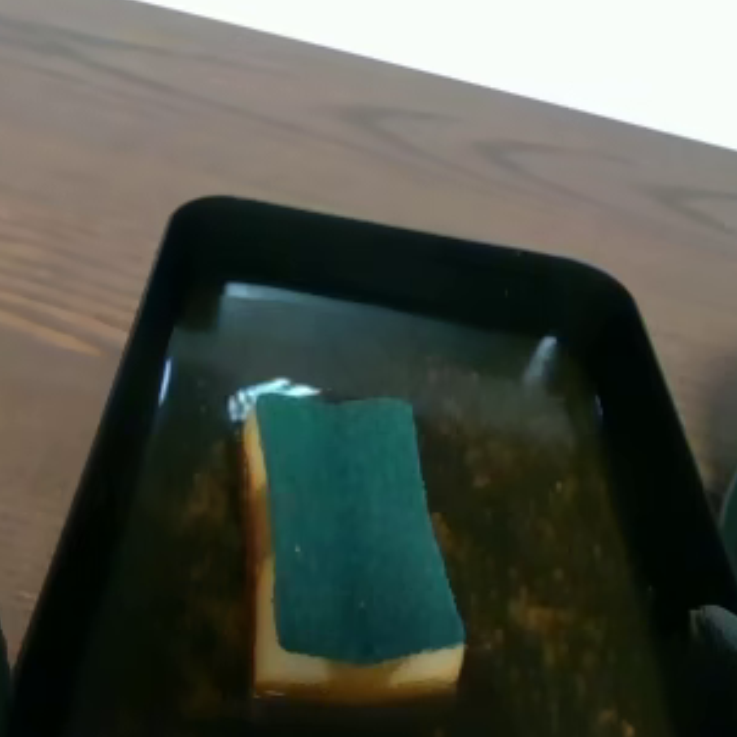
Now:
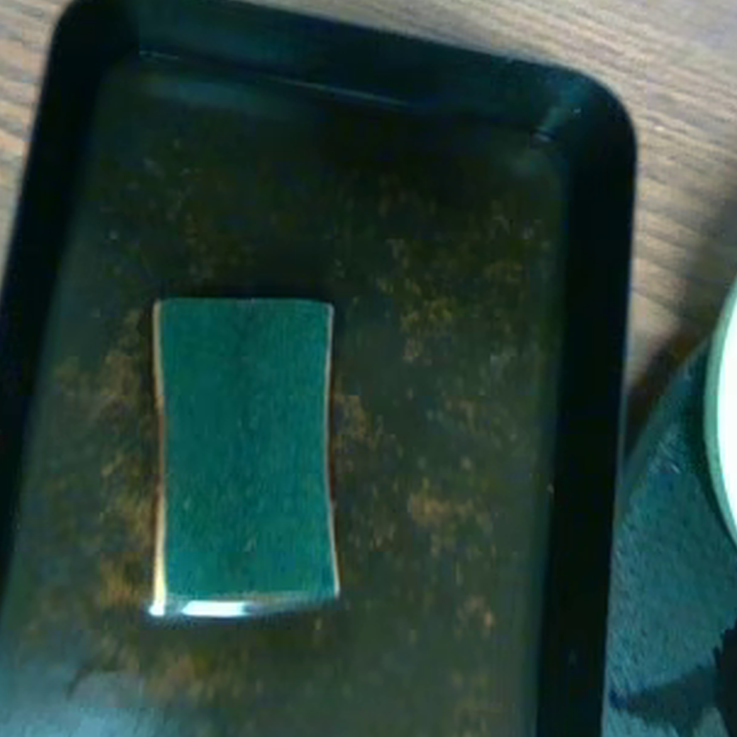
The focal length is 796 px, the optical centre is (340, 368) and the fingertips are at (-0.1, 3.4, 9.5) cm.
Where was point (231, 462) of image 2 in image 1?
[335, 532]
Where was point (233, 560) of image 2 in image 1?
[348, 616]
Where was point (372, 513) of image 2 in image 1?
[474, 619]
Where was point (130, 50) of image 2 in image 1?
[214, 265]
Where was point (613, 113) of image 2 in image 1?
[611, 285]
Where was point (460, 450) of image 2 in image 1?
[549, 562]
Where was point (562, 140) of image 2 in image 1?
[569, 328]
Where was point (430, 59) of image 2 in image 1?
[458, 260]
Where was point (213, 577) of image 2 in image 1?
[329, 631]
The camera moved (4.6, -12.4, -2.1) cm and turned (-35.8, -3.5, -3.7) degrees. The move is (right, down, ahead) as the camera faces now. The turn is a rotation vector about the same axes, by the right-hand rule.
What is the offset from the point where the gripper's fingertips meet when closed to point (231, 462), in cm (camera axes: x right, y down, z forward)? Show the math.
Same point in image 1: (335, 532)
Lens distortion: small
Without the rotation = (335, 532) rotated by (35.8, 3.5, 3.7) degrees = (393, 12)
Parallax in y = 12 - 462 = -450 px
Pixels from centre = 12 - 368 = -356 px
Depth = (focal length * move down - pixels from centre * move ahead) / parallax = (796 * (-12.4) - (-356) * (-2.1)) / (-450) = (-9870.4 - 747.6) / (-450) = -10618 / (-450) = 23.6 cm
Right of the camera = (x - centre x) * depth / focal length = (231 - 340) * 23.6 / 796 = -3.2 cm
Down from the camera = (y - centre y) * depth / focal length = (462 - 368) * 23.6 / 796 = 2.8 cm
Offset = (right, down, depth) - fingertips = (-3.2, 2.8, 23.6) - (-0.1, 3.4, 9.5) = (-3.1, -0.6, 14.1) cm
If I closed now, would that point be between the fingertips? no
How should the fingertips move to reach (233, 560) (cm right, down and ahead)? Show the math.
Same point in image 1: (348, 616)
Lens distortion: small
Without the rotation = (348, 616) rotated by (35.8, 3.5, 3.7) degrees = (399, 104)
Parallax in y = 104 - 560 = -456 px
Pixels from centre = 104 - 368 = -264 px
Depth = (focal length * move down - pixels from centre * move ahead) / parallax = (796 * (-12.4) - (-264) * (-2.1)) / (-456) = (-9870.4 - 554.4) / (-456) = -10424.8 / (-456) = 22.9 cm
Right of the camera = (x - centre x) * depth / focal length = (233 - 340) * 22.9 / 796 = -3.1 cm
Down from the camera = (y - centre y) * depth / focal length = (560 - 368) * 22.9 / 796 = 5.5 cm
Offset = (right, down, depth) - fingertips = (-3.1, 5.5, 22.9) - (-0.1, 3.4, 9.5) = (-3.0, 2.1, 13.4) cm
If I closed now, would that point be between the fingertips? no
